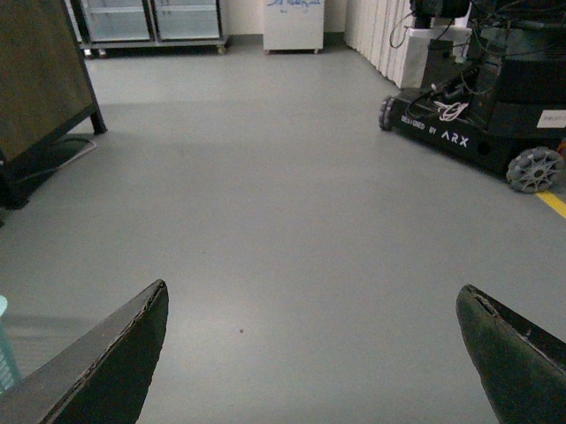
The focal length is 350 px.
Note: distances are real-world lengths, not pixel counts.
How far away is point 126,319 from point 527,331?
0.090 m

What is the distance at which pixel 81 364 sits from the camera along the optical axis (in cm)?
6.7

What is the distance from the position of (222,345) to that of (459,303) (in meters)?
0.679

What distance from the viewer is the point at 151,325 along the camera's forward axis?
8.7cm

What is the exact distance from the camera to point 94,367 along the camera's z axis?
0.067 meters

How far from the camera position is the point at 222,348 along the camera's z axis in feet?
2.319

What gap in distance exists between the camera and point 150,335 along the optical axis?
8.7 cm

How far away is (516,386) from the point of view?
0.078 meters

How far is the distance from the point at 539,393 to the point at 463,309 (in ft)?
0.089

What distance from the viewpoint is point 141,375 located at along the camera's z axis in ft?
0.275

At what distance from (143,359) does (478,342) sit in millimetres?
84

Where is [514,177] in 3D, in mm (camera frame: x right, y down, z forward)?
(766, -126, 1156)

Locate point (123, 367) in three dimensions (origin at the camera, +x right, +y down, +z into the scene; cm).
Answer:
(-3.5, 3.3, 7.6)

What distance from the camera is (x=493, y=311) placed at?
8.5 cm

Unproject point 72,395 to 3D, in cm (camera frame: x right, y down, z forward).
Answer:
(-3.7, 3.2, 6.2)

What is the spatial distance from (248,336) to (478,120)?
3.376ft

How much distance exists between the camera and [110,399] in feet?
0.238
